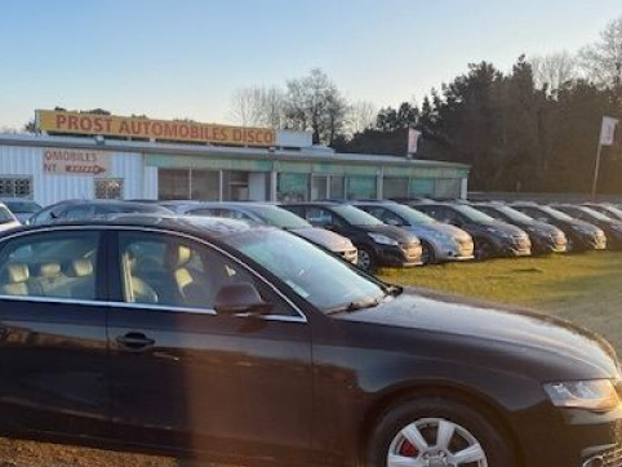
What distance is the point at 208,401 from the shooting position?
4.37 m

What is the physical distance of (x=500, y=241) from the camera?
72.4 feet

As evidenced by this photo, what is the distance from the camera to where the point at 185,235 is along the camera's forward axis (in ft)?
15.7

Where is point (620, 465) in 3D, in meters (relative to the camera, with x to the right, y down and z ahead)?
(1.63, 1.23, 4.26)

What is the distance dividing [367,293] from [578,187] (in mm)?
69642

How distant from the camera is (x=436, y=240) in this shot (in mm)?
19958

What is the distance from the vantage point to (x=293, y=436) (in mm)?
4253

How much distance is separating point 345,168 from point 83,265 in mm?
39393

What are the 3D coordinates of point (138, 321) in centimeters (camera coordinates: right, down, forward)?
(-100, 51, 455)

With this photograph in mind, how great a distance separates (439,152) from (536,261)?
190 ft

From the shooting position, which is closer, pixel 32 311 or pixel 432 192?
pixel 32 311

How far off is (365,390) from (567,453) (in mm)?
1047

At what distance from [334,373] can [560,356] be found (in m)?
1.20

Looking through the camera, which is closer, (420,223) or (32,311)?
(32,311)

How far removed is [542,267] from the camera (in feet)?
64.7

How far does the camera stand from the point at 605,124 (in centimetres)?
3854

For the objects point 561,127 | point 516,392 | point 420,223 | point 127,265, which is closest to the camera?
point 516,392

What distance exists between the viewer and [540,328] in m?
4.80

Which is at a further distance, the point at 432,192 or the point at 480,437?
the point at 432,192

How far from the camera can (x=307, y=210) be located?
65.3 ft

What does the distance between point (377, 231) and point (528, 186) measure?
188 feet

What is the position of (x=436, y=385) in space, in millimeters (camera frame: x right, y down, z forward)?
(648, 783, 4122)

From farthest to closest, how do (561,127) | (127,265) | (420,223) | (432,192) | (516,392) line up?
(561,127)
(432,192)
(420,223)
(127,265)
(516,392)
